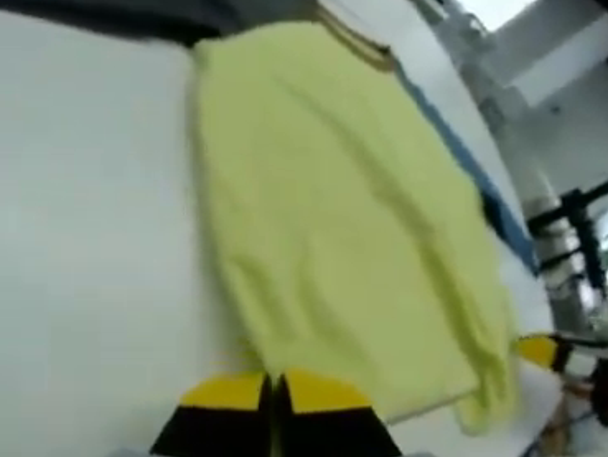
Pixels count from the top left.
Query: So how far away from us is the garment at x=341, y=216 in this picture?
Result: Estimated at 19.1 centimeters.
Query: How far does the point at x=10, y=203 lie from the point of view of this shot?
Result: It's about 8.5 centimeters away.
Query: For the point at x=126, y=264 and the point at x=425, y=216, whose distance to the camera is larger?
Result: The point at x=425, y=216 is further.
